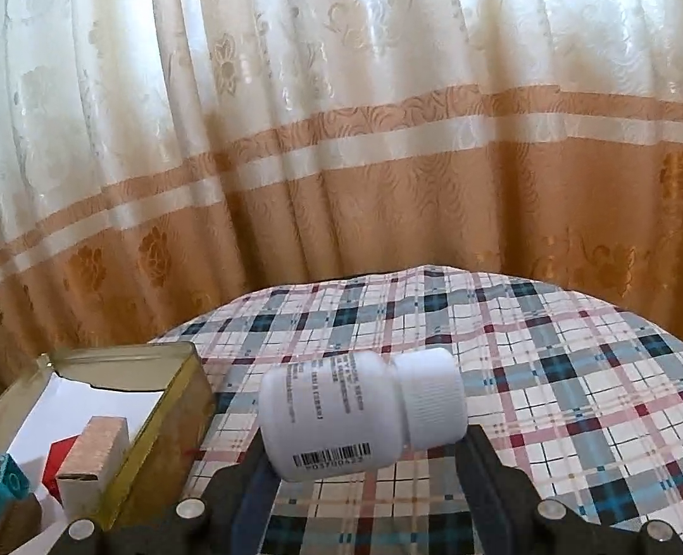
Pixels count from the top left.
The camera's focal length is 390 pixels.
Input: The point at <394, 134> — depth (millimeters)?
Output: about 402 mm
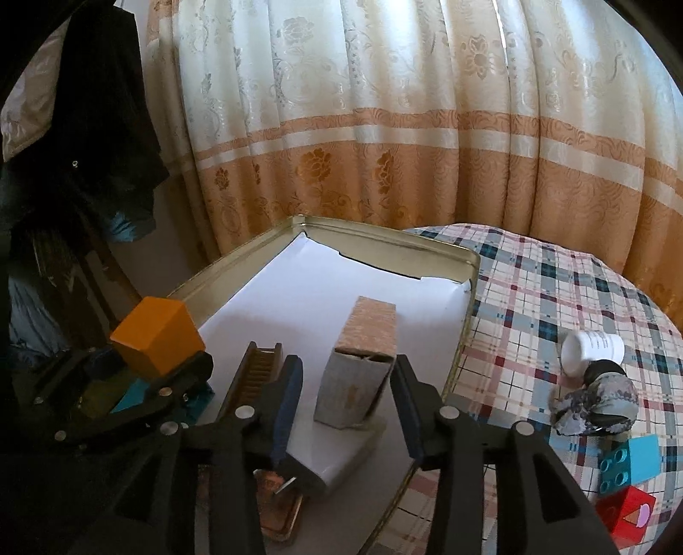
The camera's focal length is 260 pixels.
Input: The point at <236, 393> — depth (millimeters)?
Output: about 128 mm
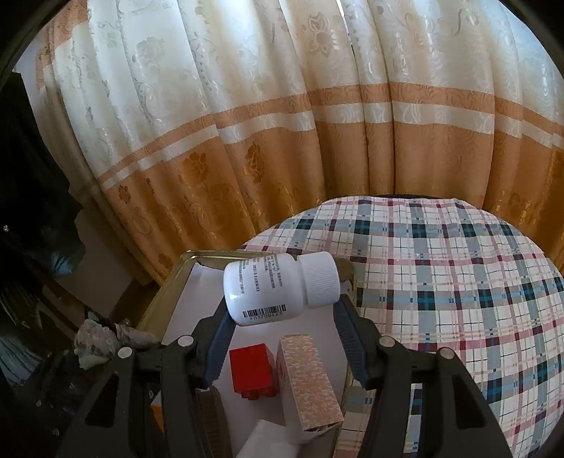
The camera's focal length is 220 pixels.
Input: The point at <322, 382> — depth (millimeters)?
Output: about 115 mm
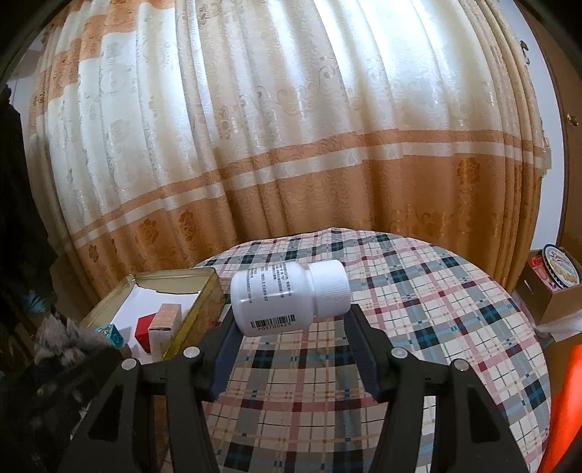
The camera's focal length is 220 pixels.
Input: The point at <152, 176> — depth (millimeters)?
Output: about 571 mm
